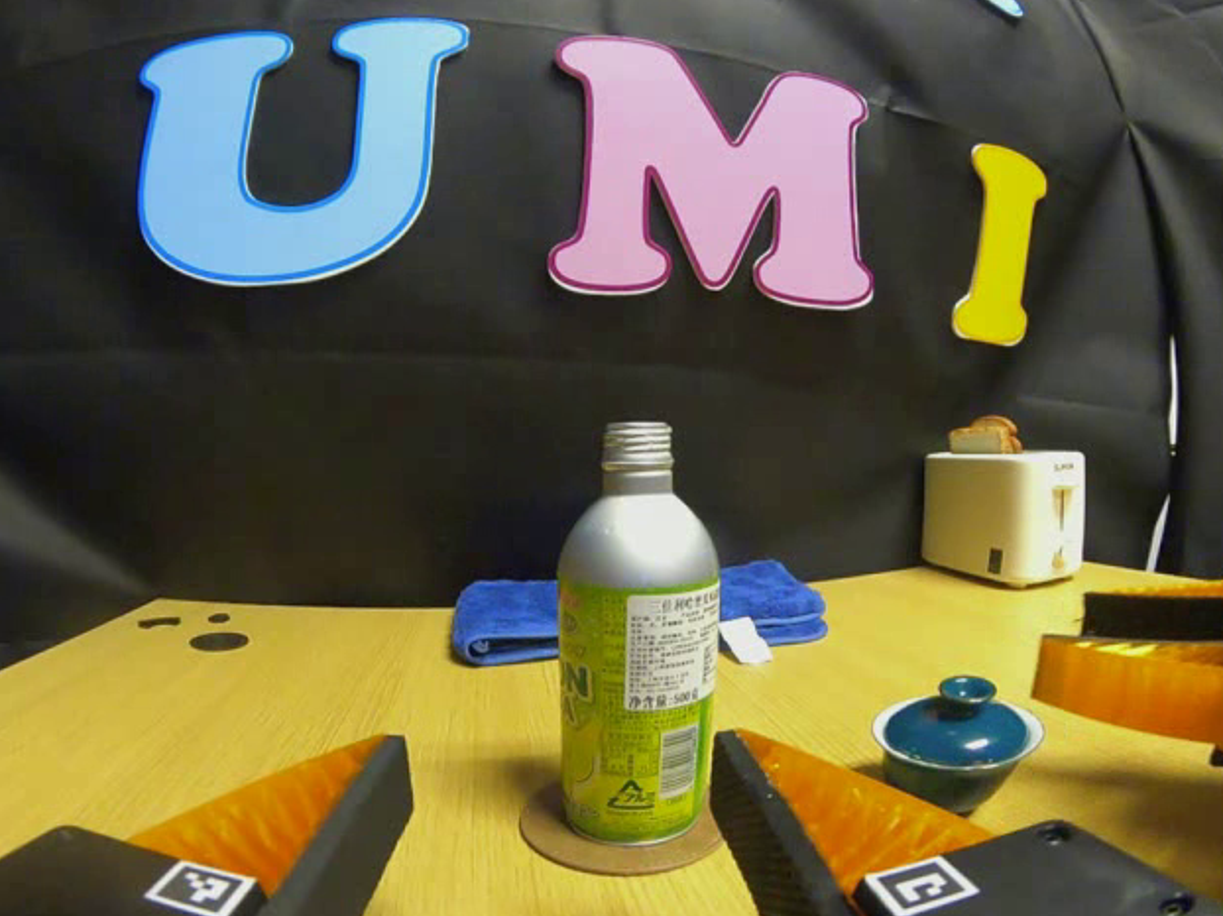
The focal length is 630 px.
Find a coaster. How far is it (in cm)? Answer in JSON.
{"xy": [628, 858], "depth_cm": 21.7}
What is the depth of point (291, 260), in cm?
50.7
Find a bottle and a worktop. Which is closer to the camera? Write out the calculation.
Bottle: at (641, 639), depth ≈ 22.1 cm
Worktop: at (89, 716), depth ≈ 29.6 cm
Depths: 22.1 < 29.6
Closer to the camera: bottle
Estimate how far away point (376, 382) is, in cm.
54.8
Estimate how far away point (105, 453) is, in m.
0.512
